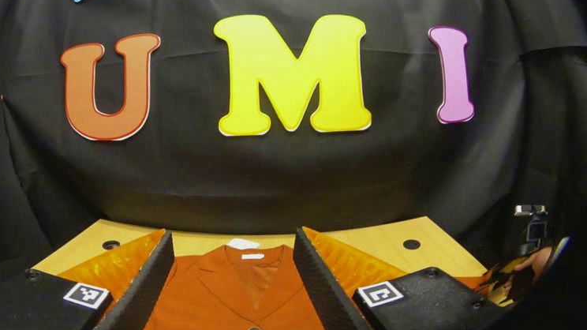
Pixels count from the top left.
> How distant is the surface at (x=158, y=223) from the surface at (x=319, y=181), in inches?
18.2 in.
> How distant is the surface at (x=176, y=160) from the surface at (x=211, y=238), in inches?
10.4 in.
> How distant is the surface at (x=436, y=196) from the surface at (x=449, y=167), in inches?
4.3 in.
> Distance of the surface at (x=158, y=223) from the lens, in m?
0.626 m.
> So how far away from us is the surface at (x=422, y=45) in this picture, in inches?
20.4 in.
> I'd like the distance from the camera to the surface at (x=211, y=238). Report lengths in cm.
63.4 cm.
